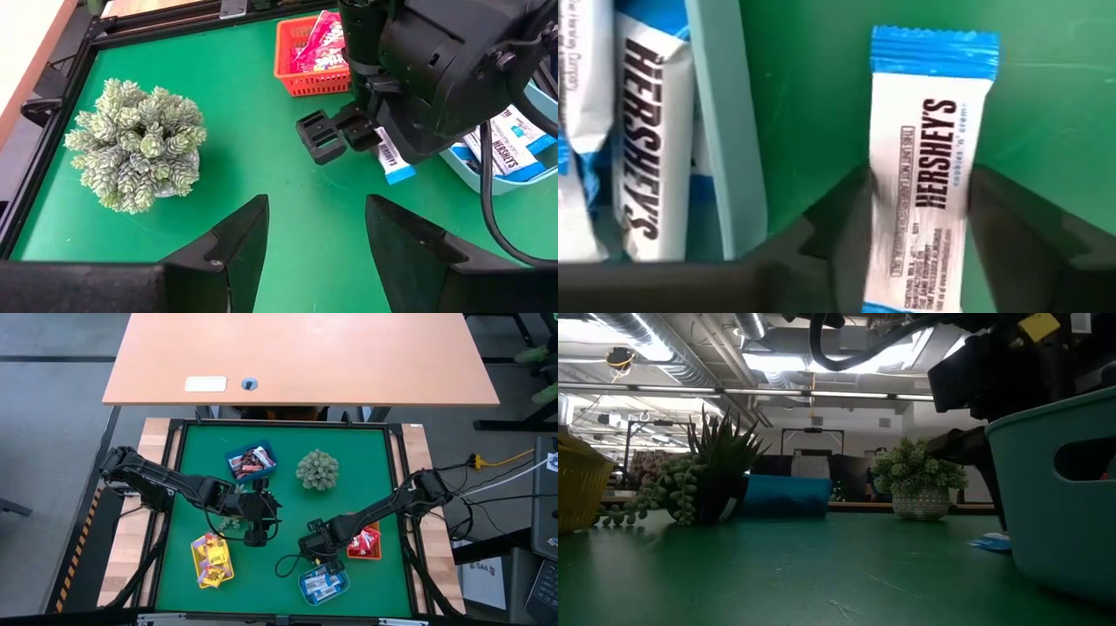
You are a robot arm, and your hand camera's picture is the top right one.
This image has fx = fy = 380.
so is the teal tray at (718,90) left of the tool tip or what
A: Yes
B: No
A
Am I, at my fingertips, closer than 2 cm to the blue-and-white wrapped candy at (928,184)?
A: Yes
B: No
A
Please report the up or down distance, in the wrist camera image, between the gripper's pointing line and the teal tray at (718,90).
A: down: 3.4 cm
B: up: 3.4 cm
B
